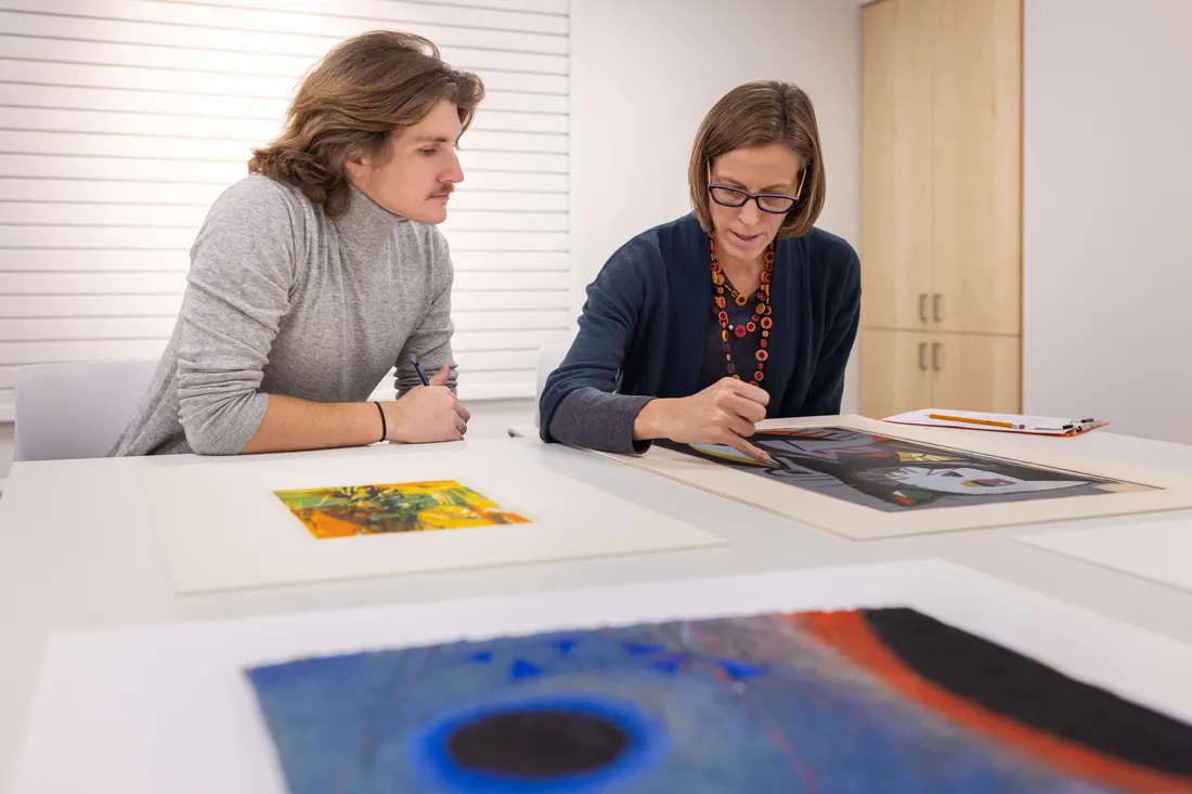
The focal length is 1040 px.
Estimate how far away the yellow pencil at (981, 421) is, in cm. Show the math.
Opposite edges: (928, 415), (1022, 426)
Real size parallel to the image plane ≈ 13.8 cm
Size in the image = √((1022 - 928)² + (426 - 415)²) = 95 px
Distance = focal length · real size / size in the image = 1040 · 13.8 / 95 = 151.1 cm
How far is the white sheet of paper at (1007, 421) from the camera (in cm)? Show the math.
Opposite edges: (891, 415), (1096, 428)
Real size parallel to the image plane ≈ 30.5 cm
Size in the image = √((1096 - 891)² + (428 - 415)²) = 205 px
Distance = focal length · real size / size in the image = 1040 · 30.5 / 205 = 154.7 cm
